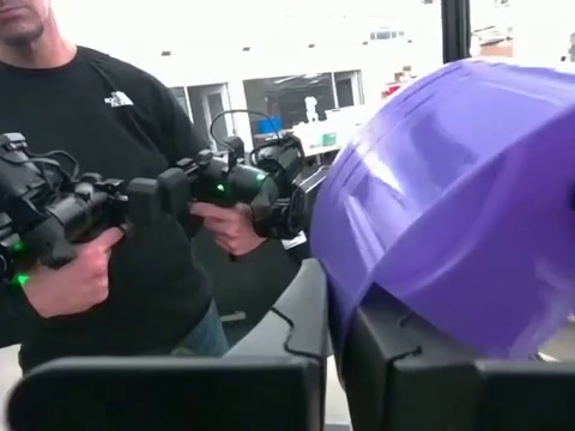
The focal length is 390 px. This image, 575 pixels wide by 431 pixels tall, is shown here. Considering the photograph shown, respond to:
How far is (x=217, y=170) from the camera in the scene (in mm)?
590

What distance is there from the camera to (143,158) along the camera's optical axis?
0.73 metres

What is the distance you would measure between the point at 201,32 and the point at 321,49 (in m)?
1.40

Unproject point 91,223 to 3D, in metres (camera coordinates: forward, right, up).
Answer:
(0.493, -0.246, -0.010)

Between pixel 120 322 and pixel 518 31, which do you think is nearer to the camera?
pixel 120 322

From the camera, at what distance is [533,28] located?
435.1cm

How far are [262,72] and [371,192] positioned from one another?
4.75 metres

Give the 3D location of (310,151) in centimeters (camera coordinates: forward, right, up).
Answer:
(362.6, 22.0, 59.7)

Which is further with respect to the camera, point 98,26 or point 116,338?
point 98,26

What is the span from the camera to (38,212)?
44.2 cm

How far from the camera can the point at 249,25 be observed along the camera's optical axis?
4.41 m

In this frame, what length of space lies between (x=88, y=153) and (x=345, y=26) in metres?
4.70

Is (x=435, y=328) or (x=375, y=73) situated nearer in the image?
(x=435, y=328)

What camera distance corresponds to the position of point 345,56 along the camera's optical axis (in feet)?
15.56

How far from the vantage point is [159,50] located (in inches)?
166.04

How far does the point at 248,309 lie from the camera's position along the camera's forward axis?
5.259 ft

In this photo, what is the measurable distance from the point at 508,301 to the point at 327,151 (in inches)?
139.73
